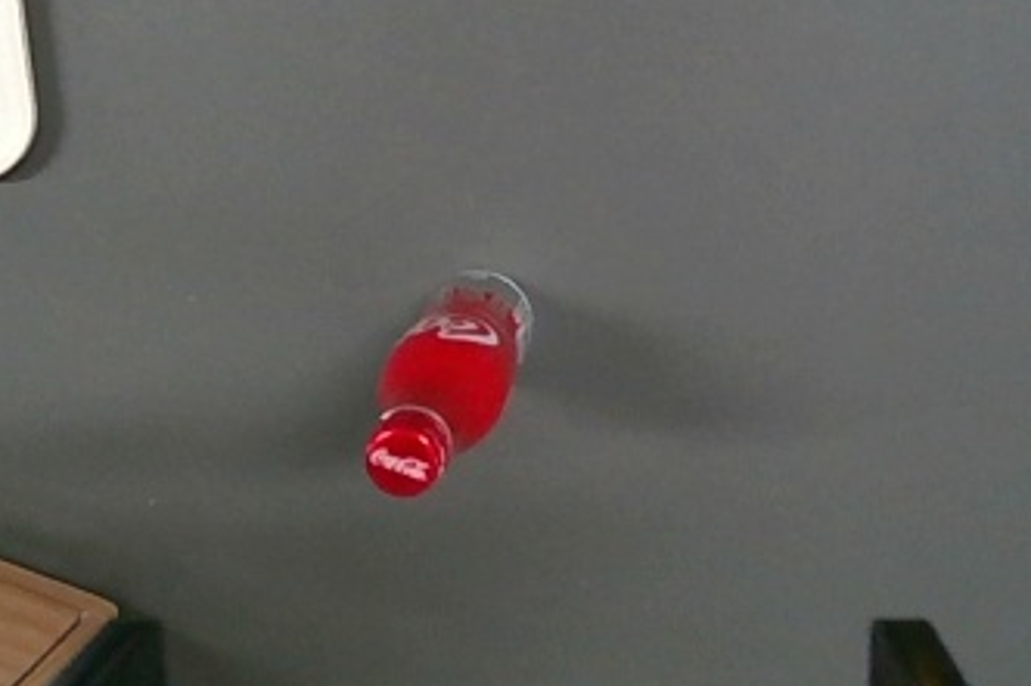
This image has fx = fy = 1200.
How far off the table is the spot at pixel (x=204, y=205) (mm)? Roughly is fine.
0 millimetres

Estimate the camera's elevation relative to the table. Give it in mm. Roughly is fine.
588 millimetres

